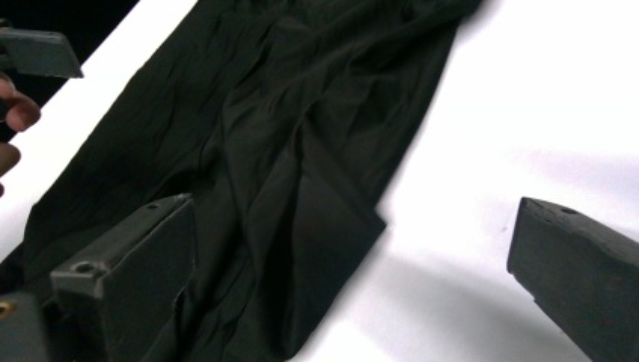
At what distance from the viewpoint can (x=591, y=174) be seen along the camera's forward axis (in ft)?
0.40

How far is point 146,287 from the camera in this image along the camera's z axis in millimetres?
66

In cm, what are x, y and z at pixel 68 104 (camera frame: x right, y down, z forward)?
(-32.6, -9.9, 42.3)

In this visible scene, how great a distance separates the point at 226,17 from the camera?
32.8 centimetres

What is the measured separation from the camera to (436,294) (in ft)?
0.41

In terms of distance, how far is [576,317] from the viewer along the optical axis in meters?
0.06

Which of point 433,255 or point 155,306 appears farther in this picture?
point 433,255

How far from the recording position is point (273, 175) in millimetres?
188

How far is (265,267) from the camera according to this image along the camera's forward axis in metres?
0.16

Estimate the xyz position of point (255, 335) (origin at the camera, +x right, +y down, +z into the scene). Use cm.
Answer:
(-2.9, 7.1, 14.9)

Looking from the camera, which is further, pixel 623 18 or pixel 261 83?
pixel 261 83

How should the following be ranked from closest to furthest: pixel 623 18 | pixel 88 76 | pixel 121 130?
pixel 623 18
pixel 121 130
pixel 88 76

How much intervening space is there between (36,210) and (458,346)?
0.33 m

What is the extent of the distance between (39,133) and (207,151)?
1.128 feet

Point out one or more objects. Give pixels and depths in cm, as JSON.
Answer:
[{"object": "garment", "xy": [288, 151], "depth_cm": 19.1}]

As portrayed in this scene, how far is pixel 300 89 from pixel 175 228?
16.2cm

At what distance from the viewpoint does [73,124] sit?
38.5 centimetres

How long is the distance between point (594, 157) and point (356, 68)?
0.431 feet
